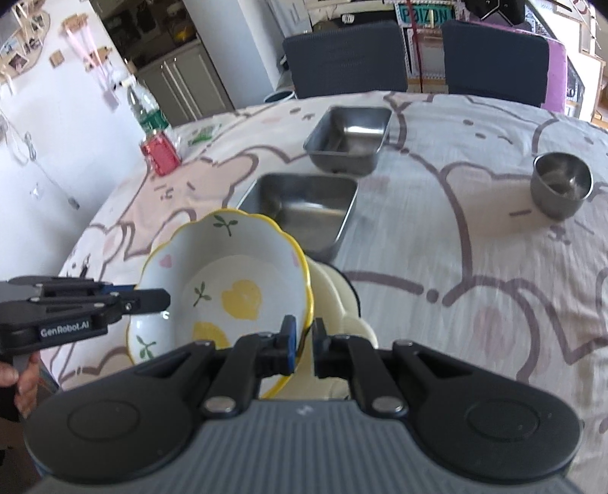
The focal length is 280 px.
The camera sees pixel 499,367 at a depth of 19 centimeters.
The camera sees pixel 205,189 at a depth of 46 centimeters.
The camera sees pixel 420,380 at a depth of 6 centimeters.
